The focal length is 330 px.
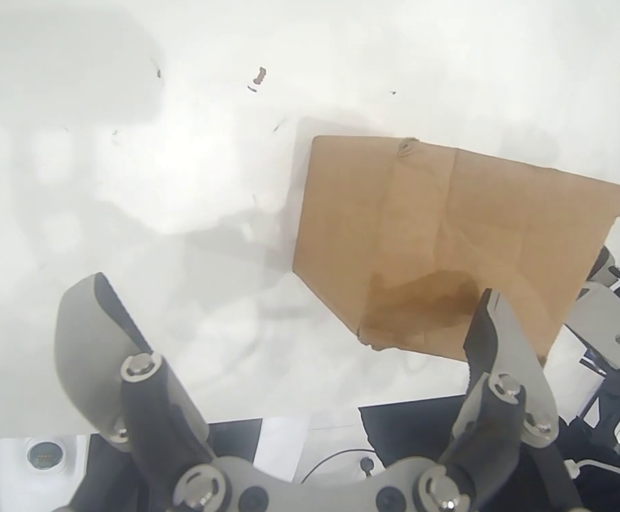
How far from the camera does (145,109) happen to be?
146mm

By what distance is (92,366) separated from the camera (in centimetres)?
7.4

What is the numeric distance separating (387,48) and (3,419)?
0.934 ft

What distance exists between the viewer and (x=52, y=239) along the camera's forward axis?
0.148m

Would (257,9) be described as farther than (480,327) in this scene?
Yes

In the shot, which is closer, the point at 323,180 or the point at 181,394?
the point at 181,394

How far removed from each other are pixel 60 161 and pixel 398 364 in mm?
259

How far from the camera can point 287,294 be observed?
0.670 ft

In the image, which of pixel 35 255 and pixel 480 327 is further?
pixel 35 255

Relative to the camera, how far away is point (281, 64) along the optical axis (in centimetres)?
16.1

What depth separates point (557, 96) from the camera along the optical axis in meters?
0.238

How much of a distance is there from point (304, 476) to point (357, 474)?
0.310m

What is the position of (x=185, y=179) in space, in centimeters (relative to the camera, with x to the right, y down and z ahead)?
(-6.0, -3.7, 16.2)

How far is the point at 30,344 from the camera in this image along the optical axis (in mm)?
158

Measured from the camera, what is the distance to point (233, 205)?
0.175 meters

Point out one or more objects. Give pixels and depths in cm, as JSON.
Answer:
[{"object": "carton", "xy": [449, 238], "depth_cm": 11.2}]

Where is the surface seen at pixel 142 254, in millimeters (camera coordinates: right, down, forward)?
(-84, -1, 165)

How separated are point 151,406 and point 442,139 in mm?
215
